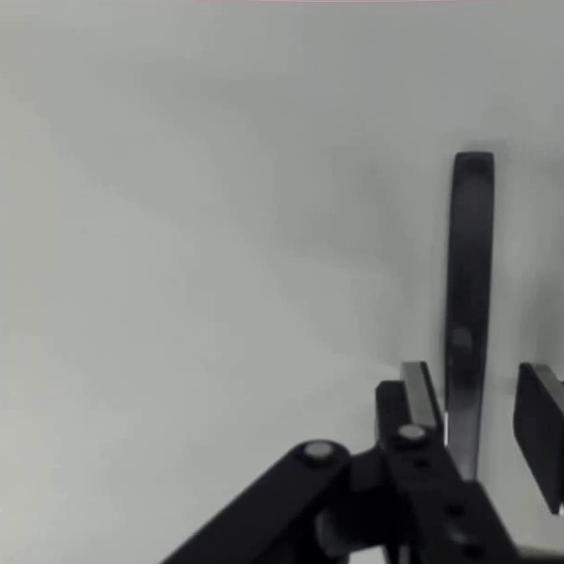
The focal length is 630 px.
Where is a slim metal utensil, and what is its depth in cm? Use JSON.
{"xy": [471, 248], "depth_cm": 16.1}
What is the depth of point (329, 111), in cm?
15.9
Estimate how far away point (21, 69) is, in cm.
16.0
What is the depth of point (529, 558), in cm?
8.8
